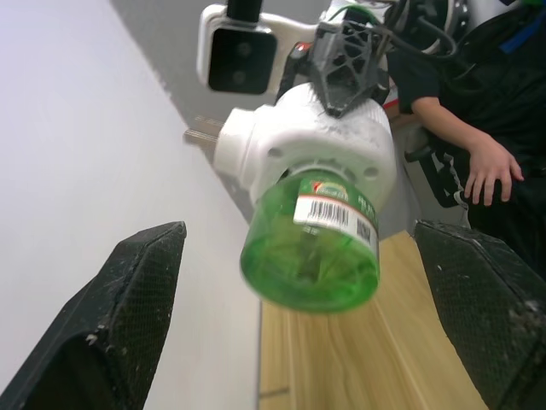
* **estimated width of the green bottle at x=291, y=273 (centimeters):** 4.2
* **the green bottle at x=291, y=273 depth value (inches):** 4.4
